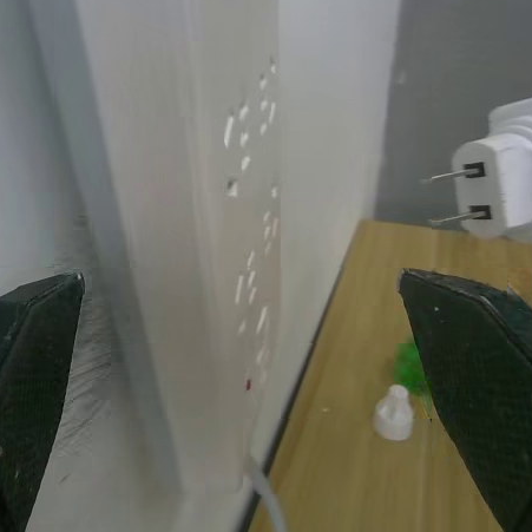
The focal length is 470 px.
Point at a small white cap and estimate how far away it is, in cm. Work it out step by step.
Position in the image: (395, 416)
Edge pixels: (393, 385), (393, 440)
Apparent size = 440 - 385 = 55 px
Real size ≈ 3.9 cm
Distance = focal length × real size / apparent size = 470 × 3.9 / 55 = 33.3 cm
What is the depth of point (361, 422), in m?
0.334
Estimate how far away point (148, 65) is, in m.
0.079
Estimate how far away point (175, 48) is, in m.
0.078
